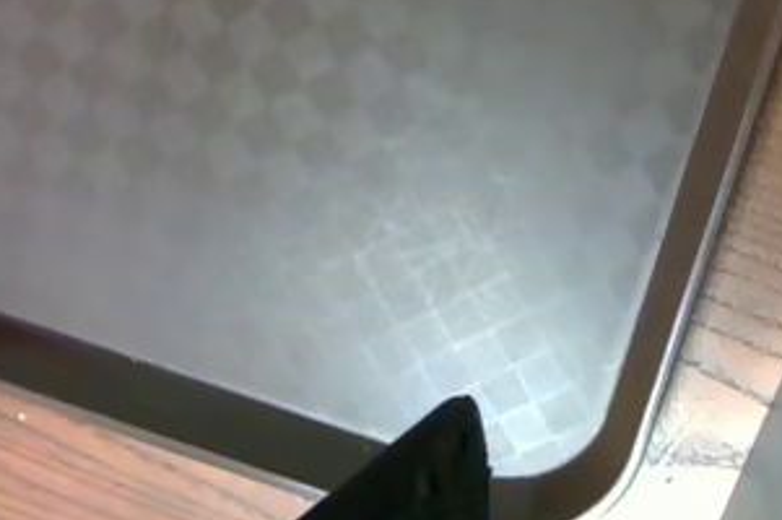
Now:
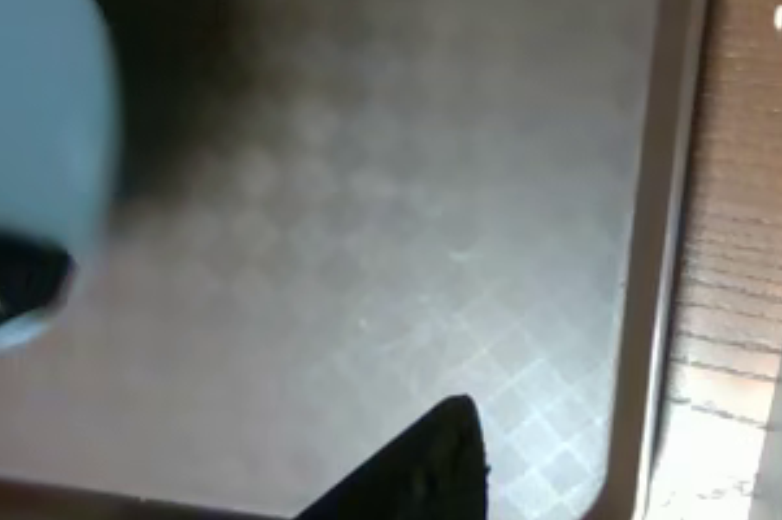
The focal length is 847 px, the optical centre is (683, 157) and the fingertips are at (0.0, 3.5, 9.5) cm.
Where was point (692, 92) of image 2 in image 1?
[772, 58]
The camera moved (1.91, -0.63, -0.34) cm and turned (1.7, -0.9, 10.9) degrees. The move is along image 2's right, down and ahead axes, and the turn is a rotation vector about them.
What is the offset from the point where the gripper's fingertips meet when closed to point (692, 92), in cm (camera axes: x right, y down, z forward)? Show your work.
In image 1: (772, 58)
Lens distortion: small
Without the rotation = (772, 58) rotated by (-1.7, 0.9, -10.9) degrees = (767, 67)
Disparity in x = 767 - 692 = 75 px
Pixels from centre = 767 - 683 = 84 px
Depth = (focal length * move right - pixels from centre * move ahead) / disparity = (847 * 1.91 - 84 * (-0.34)) / 75 = (1617.77 - (-28.56)) / 75 = 1646.33 / 75 = 22.0 cm
Right of the camera = (x - centre x) * depth / focal length = (692 - 683) * 22.0 / 847 = 0.2 cm
Down from the camera = (y - centre y) * depth / focal length = (92 - 157) * 22.0 / 847 = -1.7 cm
Offset = (right, down, depth) - fingertips = (0.2, -1.7, 22.0) - (0.0, 3.5, 9.5) = (0.2, -5.2, 12.5) cm
Would closing now pinch that exact spot? no
